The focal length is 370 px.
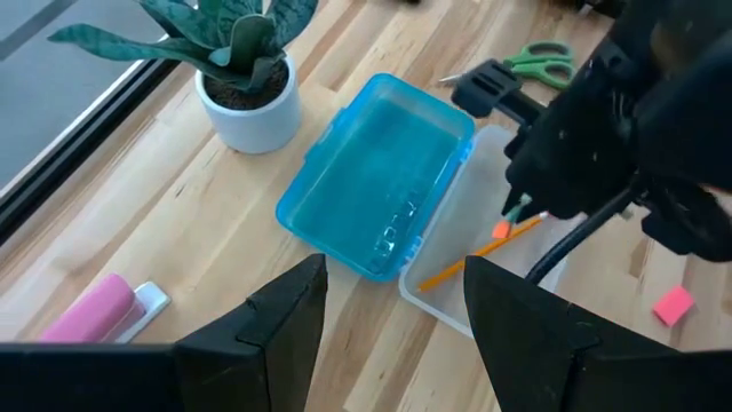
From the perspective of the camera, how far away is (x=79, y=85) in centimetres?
140.2

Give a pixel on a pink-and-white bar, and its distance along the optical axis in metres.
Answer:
(109, 311), 0.274 metres

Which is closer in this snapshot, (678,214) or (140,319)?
(678,214)

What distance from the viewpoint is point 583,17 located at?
1.744 feet

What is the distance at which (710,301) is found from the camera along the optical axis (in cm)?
39.2

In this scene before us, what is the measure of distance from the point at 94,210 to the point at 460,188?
15.06 inches

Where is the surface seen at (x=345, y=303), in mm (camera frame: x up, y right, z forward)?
(-92, -22, 362)

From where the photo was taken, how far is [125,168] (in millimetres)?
390

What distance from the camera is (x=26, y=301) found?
337 millimetres

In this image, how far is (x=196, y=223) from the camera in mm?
376

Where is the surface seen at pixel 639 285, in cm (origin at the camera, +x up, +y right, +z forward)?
(-8.1, 29.0, 39.2)

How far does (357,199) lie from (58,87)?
1588 millimetres

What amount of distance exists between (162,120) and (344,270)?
0.266 meters

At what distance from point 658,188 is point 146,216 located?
41.9 centimetres

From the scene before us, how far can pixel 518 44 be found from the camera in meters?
0.502

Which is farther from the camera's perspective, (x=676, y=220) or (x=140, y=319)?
(x=140, y=319)

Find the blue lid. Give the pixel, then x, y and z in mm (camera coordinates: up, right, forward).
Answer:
(383, 172), at (41, 17, 412)

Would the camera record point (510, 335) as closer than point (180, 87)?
Yes

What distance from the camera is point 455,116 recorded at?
42.6cm
